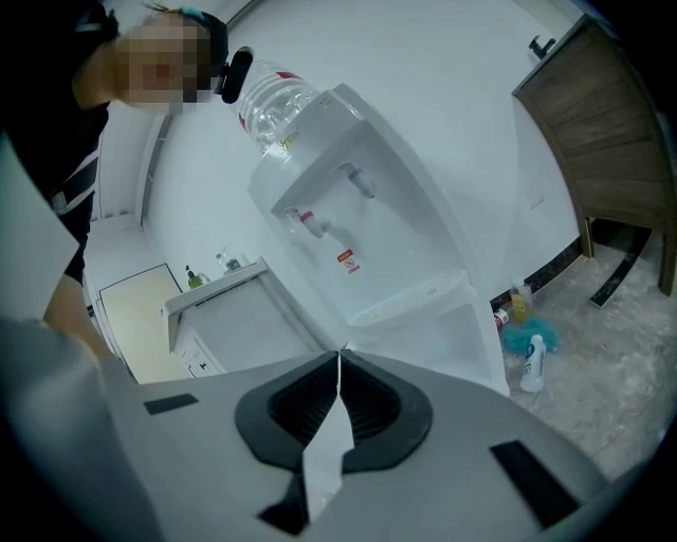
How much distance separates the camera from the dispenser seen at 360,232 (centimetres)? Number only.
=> 29
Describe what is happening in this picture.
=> A fisheye view from a gripper shows a white water dispenser against a white wall, with a person whose face is blurred at the upper left and some bottles on the floor at the right.
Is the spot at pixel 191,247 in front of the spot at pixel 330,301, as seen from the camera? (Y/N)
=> N
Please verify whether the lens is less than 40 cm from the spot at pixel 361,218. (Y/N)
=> Y
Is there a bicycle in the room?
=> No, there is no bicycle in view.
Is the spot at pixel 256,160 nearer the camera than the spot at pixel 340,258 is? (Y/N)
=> N
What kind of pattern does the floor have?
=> The floor has a grey, mottled, stone-like pattern.
